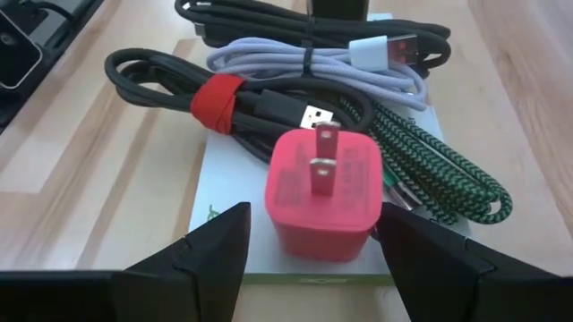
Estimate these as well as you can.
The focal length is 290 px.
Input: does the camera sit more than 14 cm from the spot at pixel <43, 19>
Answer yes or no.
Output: yes
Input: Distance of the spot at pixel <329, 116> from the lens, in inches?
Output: I'd estimate 5.2 in.
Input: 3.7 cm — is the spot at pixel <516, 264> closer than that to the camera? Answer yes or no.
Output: no
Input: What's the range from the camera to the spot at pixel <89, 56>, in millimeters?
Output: 230 mm, roughly.
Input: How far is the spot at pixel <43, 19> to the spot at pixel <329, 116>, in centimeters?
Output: Around 25.5 cm, point to point.
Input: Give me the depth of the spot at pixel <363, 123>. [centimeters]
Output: I'd estimate 12.4 cm.
